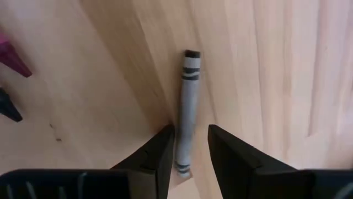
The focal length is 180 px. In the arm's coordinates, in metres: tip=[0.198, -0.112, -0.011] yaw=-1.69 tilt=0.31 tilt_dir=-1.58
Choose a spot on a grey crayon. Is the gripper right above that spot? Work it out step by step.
Grey crayon: at (187, 105)
Going straight down, the gripper lands at: (192, 131)
Offset right in the picture: about -0.005 m
Offset up in the picture: about 0.019 m
Picture right, in the arm's axes = (cos(yaw), sin(yaw)) = (cos(-1.69), sin(-1.69)) = (-0.119, -0.993)
Picture up, in the arm's axes = (-sin(yaw), cos(yaw)) = (0.993, -0.119)
Move = offset right * picture right + offset up * picture up = -0.005 * (-0.119, -0.993) + 0.019 * (0.993, -0.119) = (0.019, 0.003) m
Target = tip + move = (0.198, -0.112) + (0.019, 0.003) = (0.217, -0.109) m
Length of the move = sqrt(0.019^2 + 0.003^2) = 0.019 m
Lined up (within 0.02 m)? 0.019 < 0.02, so yes
